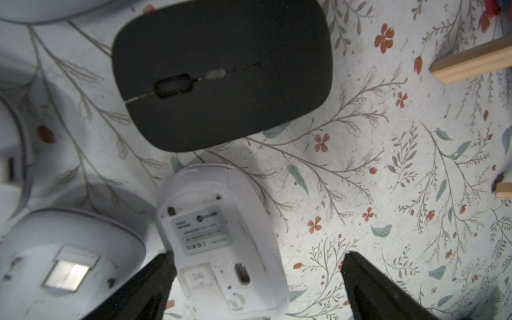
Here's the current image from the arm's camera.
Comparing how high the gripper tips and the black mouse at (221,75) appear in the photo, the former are lower.
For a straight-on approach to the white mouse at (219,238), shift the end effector 2 centimetres to the left and 2 centimetres up.
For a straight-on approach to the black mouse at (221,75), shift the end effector 2 centimetres to the left and 8 centimetres up.
